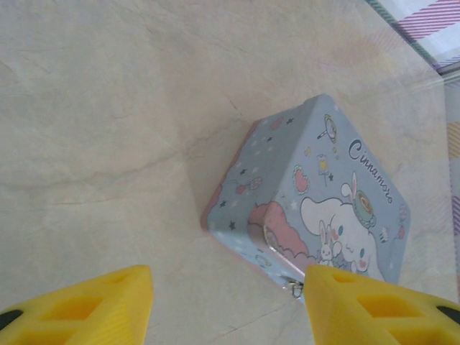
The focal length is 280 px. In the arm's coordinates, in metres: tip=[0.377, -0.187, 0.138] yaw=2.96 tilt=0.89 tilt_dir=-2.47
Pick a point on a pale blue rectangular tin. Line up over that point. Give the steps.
Pale blue rectangular tin: at (323, 180)
Going straight down, the gripper lands at: (114, 252)
Error right in the picture: about 0.118 m
Error up in the picture: about 0.048 m
Picture right, in the arm's axes = (cos(yaw), sin(yaw)) = (cos(2.96), sin(2.96)) = (-0.984, 0.181)
Picture up, in the arm's axes = (-sin(yaw), cos(yaw)) = (-0.181, -0.984)
Move = error right * picture right + error up * picture up = 0.118 * (-0.984, 0.181) + 0.048 * (-0.181, -0.984) = (-0.125, -0.026) m
Target = tip + move = (0.377, -0.187) + (-0.125, -0.026) = (0.252, -0.213) m
Distance to move = sqrt((-0.125)^2 + (-0.026)^2) = 0.128 m
Already lined up (within 0.02 m)? 0.128 >= 0.02, so no
